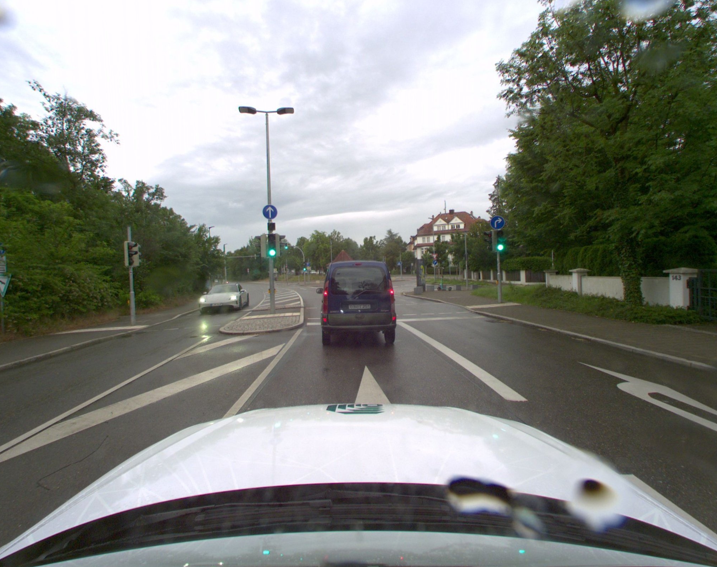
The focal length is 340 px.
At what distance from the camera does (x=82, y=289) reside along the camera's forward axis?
13915 millimetres

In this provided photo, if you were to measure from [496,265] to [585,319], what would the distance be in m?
32.7

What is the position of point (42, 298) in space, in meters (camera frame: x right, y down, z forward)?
(-11.25, 0.51, 11.95)

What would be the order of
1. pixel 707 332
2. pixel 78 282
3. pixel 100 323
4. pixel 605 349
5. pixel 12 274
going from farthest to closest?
pixel 100 323
pixel 78 282
pixel 12 274
pixel 707 332
pixel 605 349

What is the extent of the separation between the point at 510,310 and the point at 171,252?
66.4ft

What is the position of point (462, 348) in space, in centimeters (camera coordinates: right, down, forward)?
(206, 127, 690)

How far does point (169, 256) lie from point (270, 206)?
527 inches

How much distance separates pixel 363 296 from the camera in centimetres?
718

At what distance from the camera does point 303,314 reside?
43.3 feet

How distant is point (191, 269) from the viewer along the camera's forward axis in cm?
3188

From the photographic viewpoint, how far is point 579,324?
29.1ft

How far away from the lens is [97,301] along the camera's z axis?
15331 mm

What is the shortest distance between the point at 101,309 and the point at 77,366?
1158 cm

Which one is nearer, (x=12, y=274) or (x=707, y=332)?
(x=707, y=332)

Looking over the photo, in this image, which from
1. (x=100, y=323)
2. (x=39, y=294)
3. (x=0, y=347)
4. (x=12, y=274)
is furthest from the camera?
(x=100, y=323)

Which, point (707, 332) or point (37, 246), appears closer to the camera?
point (707, 332)

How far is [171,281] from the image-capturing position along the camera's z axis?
74.8 feet

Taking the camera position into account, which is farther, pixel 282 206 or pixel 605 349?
pixel 282 206

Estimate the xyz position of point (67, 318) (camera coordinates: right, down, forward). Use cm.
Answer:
(-1177, 136, 1368)

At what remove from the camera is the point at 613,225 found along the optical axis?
9.16 m

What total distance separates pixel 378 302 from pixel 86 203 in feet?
87.5

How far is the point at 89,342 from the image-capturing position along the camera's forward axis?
933 centimetres

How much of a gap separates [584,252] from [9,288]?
20114mm
